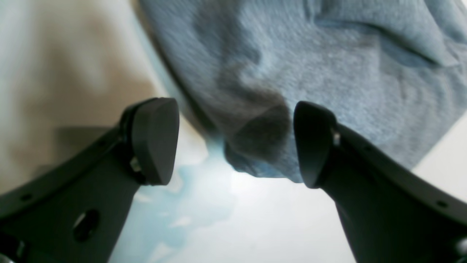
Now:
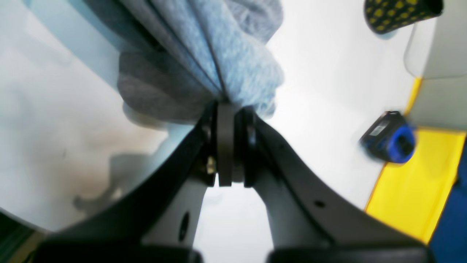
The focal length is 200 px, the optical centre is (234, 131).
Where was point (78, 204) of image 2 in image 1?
out of view
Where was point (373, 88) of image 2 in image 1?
out of view
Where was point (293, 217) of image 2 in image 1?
on the gripper
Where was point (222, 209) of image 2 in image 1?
out of view
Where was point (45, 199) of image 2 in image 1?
out of view
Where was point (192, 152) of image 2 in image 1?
on the gripper
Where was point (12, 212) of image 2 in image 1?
out of view
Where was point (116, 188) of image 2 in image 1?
out of view
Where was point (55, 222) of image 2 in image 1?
out of view
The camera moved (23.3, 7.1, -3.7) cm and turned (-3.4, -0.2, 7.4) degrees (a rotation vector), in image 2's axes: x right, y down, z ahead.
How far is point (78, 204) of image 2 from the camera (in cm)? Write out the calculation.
Match in image 1: out of view, so can't triangulate
Depth ~ 24.7 cm
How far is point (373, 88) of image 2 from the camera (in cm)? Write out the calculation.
Match in image 1: out of view, so can't triangulate
Depth ~ 37.1 cm
